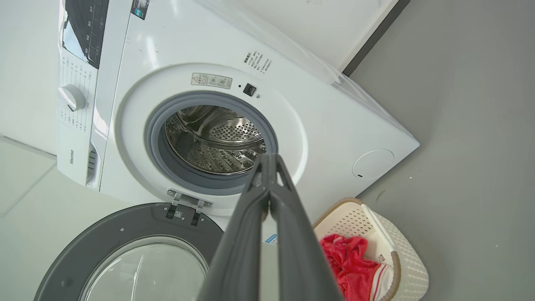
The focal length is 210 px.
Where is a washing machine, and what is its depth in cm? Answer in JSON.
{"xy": [194, 92], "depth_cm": 44.6}
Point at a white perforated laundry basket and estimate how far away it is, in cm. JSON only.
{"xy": [350, 220], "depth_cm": 56.7}
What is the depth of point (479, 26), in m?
0.530
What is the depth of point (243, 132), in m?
0.918
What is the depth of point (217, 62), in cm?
38.7
